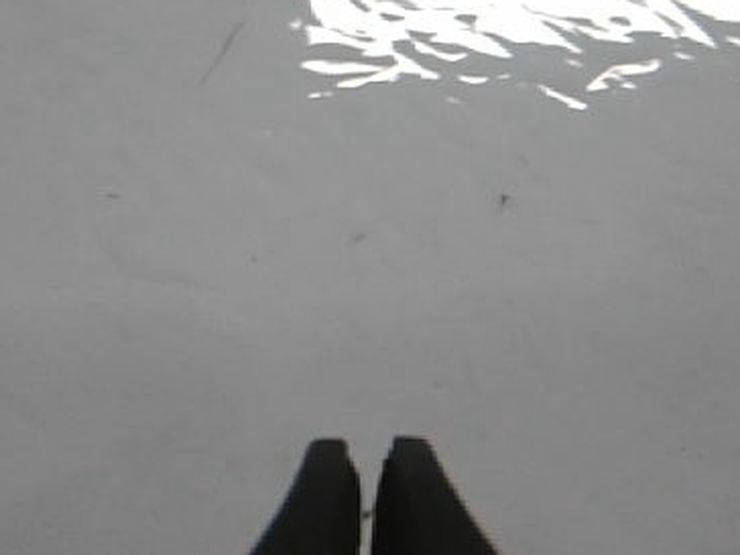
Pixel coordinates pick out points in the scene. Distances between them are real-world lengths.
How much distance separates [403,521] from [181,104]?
0.422ft

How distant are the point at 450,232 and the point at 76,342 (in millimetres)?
76

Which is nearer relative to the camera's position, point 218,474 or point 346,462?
point 346,462

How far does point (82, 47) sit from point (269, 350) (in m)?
0.072

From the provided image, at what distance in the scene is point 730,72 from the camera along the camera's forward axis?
22.0 centimetres

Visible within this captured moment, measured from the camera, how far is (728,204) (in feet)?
0.700

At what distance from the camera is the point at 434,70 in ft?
0.689

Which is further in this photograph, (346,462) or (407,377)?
(407,377)

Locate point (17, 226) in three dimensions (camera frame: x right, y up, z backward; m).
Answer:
(-0.068, 0.010, -0.193)

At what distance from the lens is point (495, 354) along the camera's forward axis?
0.656 ft

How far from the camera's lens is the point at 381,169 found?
0.670ft

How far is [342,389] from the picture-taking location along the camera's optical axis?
7.68 inches

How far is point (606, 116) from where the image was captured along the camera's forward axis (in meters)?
0.213

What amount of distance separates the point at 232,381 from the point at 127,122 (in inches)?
2.19

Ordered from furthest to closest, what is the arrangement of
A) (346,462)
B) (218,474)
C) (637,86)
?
(637,86) → (218,474) → (346,462)

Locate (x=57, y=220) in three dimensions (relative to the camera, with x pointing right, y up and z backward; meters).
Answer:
(-0.060, 0.011, -0.194)

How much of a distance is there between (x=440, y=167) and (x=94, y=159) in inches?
2.73

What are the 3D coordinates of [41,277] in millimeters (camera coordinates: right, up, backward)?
(-63, 0, -192)

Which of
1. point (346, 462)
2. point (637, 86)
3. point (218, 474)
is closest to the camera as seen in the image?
point (346, 462)

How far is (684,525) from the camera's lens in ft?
0.649

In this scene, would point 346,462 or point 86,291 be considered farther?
point 86,291

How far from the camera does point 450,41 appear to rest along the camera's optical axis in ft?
0.695

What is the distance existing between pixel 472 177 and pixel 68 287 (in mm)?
83
